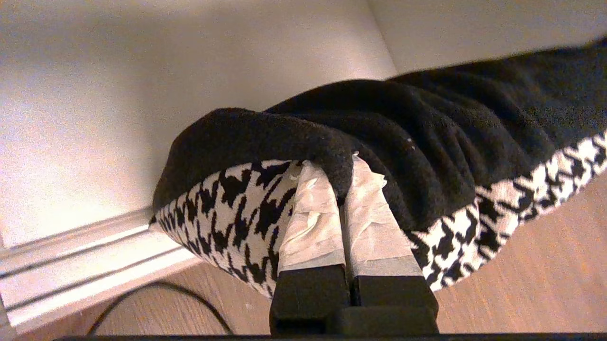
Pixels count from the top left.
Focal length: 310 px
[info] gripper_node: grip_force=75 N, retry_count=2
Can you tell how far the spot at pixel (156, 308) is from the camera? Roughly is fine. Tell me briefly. It's 49cm away.
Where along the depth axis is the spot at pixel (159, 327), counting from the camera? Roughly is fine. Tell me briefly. Depth: 48cm.
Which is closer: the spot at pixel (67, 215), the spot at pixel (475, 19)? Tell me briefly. That would be the spot at pixel (67, 215).
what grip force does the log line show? the log line shows a grip force of 75 N.
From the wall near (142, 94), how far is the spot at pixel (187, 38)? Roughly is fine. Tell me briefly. About 15cm.
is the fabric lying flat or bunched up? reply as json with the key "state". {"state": "bunched up"}
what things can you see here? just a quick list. a patterned cloth, gripper fingers, a wall, a baseboard, a floor and a dark cord
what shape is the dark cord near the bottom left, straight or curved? it's curved, bending in an arc across the floor.
